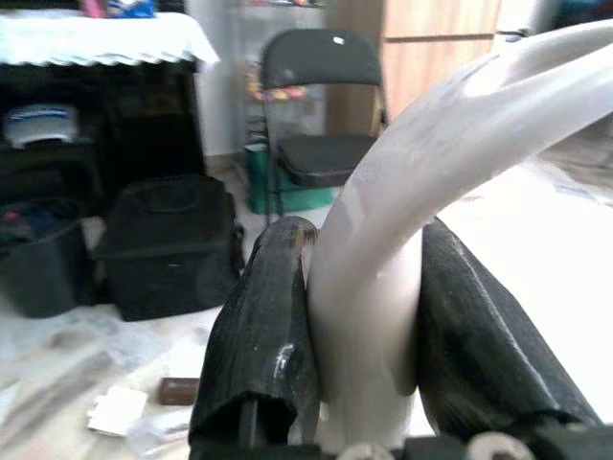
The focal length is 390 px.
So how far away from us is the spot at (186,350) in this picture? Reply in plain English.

The spot at (186,350) sits 99.1 centimeters from the camera.

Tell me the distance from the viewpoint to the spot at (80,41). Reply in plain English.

The estimated depth of the spot at (80,41) from the camera is 103.1 centimeters.

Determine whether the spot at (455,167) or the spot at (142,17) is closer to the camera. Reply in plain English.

Comparing how far the spot at (455,167) and the spot at (142,17) are from the camera, the nearer is the spot at (455,167).

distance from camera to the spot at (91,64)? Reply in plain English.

The z-distance from the camera to the spot at (91,64) is 105.4 centimeters.

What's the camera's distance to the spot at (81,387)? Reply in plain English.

The spot at (81,387) appears at a camera distance of 90.7 centimeters.

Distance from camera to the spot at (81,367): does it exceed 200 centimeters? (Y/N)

N

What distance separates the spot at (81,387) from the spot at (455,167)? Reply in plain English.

The distance from the spot at (81,387) to the spot at (455,167) is 107.1 centimeters.

